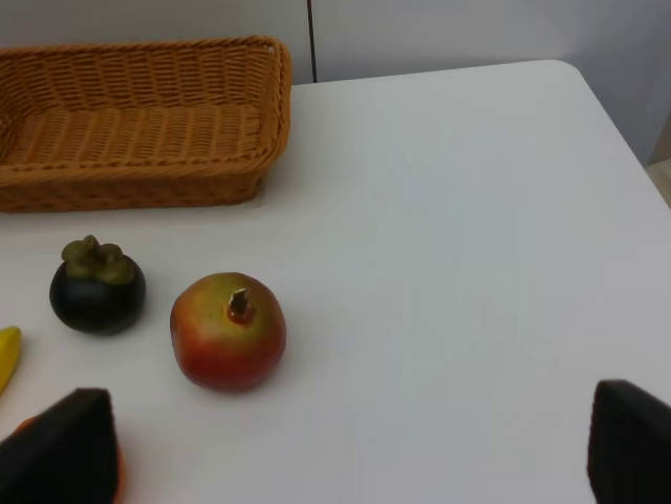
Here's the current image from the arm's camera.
Less than 400 millimetres between the lens and the spot at 418,158?
No
Is the spot at 80,373 out past 850 millimetres from the camera?
No
What's the depth of the spot at 391,81 in this frame? A rough figure will do. Write numbers in words.
Six hundred fifty-six millimetres
